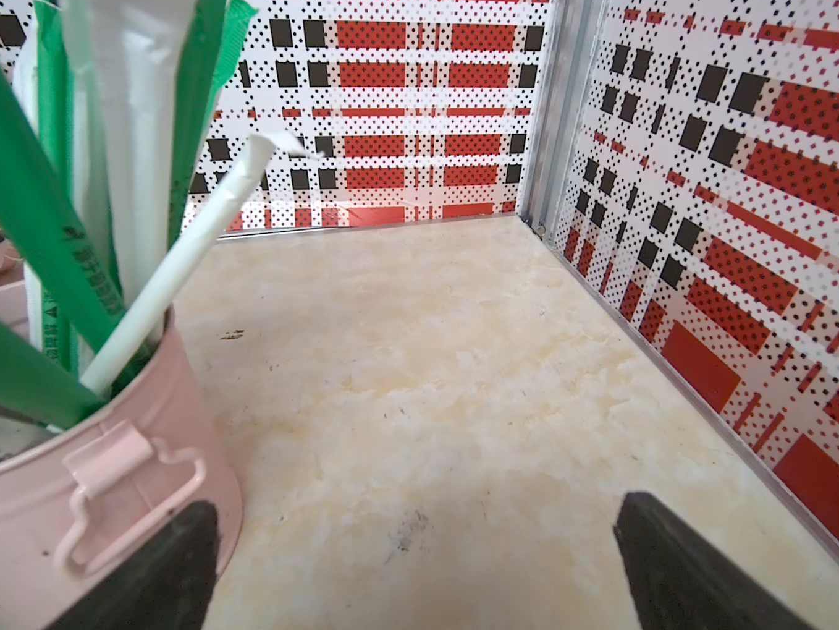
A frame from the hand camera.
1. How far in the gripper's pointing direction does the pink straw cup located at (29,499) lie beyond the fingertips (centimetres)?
1.4 cm.
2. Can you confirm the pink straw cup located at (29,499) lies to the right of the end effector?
No.
